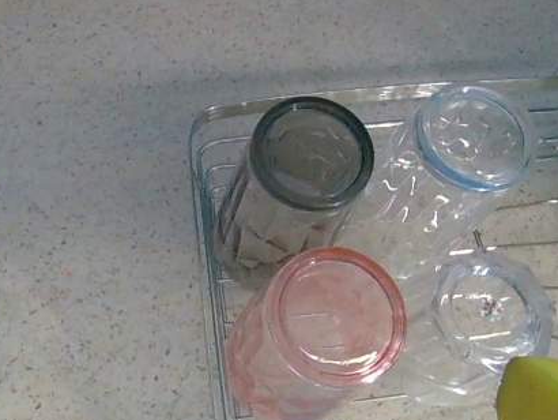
Q: Depth to the point at <221, 377>, please.
A: 0.362 m
Q: Give me the range from the camera to the point at <170, 288>.
A: 0.385 m
Q: Is the point at <63, 311> farther from the camera than the point at <531, 231>? Return a boolean.
A: false
